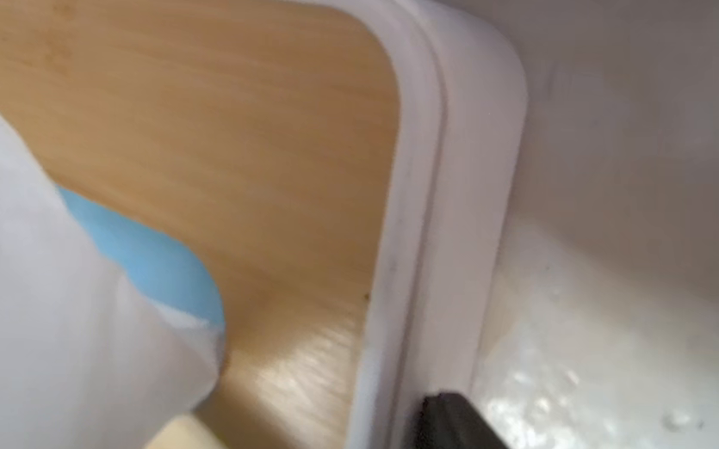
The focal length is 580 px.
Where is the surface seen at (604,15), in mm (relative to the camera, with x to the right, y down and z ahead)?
(51, -42, 129)

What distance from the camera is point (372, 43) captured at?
0.085 meters

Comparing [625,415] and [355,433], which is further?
[625,415]

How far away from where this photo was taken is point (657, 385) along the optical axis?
0.467ft

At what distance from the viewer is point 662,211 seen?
0.441 ft

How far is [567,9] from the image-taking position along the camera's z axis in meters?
0.132

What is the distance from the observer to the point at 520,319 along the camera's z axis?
151 millimetres

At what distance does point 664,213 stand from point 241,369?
91 mm

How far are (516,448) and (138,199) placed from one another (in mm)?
106

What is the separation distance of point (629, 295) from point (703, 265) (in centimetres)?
1.5

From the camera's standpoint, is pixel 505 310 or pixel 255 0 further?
pixel 505 310

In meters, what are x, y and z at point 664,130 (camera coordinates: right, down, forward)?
(0.061, -0.019, 0.131)

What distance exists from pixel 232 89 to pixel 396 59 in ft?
0.097

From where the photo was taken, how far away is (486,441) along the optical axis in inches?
3.76

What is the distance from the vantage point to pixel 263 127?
95 mm

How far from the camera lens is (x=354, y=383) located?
97 mm

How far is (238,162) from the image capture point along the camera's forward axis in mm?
98

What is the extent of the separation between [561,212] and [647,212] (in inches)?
0.62

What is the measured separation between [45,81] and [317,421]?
84 millimetres

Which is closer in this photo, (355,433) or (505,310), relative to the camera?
(355,433)

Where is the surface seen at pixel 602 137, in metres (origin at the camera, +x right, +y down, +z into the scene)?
(0.051, -0.019, 0.136)
